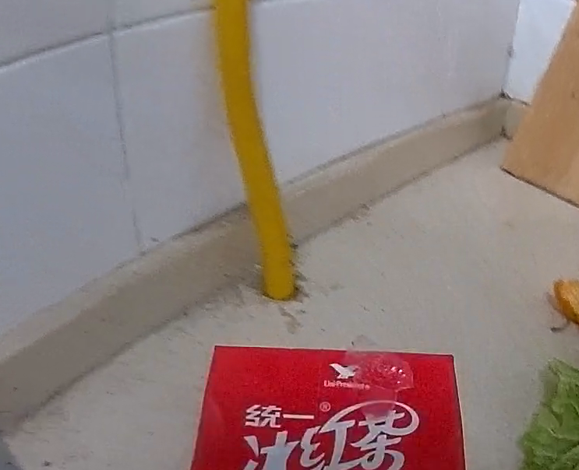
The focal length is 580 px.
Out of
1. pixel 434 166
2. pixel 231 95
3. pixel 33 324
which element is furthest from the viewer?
pixel 434 166

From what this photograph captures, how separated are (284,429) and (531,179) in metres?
0.440

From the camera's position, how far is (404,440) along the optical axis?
122mm

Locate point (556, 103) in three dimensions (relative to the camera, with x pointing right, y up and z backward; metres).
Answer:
(0.221, 0.122, -0.449)

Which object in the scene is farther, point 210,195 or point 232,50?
point 210,195

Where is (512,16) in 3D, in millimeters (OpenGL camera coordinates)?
(218, 235, -535)

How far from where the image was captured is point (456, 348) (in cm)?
31.2

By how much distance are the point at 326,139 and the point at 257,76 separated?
8.7 centimetres

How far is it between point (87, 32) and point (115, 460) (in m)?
0.199

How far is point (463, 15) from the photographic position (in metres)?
0.473

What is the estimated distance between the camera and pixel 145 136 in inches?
11.53

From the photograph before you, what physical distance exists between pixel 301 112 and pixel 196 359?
0.568ft

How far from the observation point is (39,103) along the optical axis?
0.241 metres

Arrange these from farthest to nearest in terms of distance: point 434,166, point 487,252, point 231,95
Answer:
point 434,166 → point 487,252 → point 231,95

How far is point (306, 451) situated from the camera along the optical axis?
0.396ft

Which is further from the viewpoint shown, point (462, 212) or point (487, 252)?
point (462, 212)

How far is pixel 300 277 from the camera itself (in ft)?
1.204

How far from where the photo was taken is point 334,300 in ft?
1.138

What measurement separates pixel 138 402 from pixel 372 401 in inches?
7.19

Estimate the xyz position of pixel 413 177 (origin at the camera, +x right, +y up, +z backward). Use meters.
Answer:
(0.103, 0.051, -0.485)

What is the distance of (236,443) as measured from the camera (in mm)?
123

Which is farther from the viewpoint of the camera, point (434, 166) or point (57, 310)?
point (434, 166)

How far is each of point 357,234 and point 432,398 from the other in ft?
0.933
